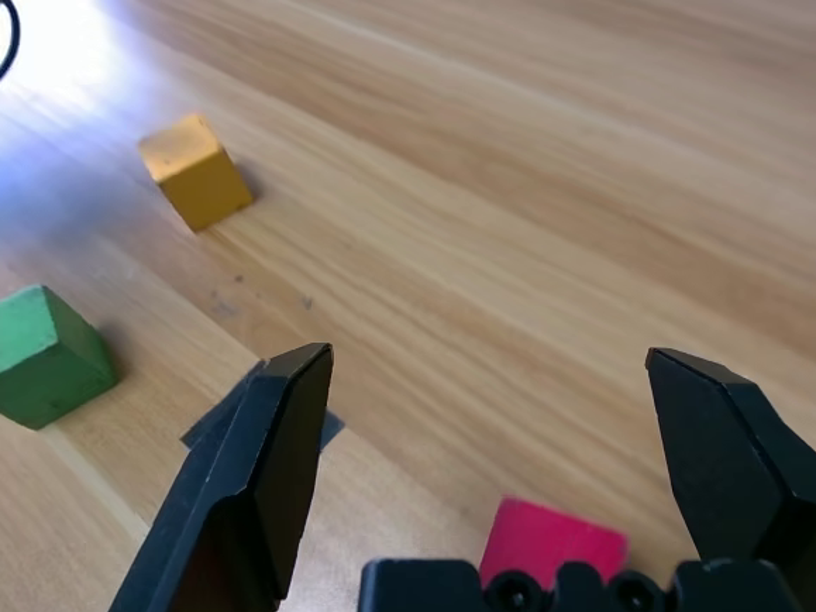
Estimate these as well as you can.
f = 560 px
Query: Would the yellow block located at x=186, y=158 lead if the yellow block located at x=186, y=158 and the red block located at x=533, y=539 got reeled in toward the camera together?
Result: no
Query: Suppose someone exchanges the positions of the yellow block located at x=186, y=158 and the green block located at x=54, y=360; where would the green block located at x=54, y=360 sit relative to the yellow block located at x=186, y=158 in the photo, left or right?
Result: right
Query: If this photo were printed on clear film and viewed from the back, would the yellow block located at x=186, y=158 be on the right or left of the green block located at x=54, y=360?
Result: left
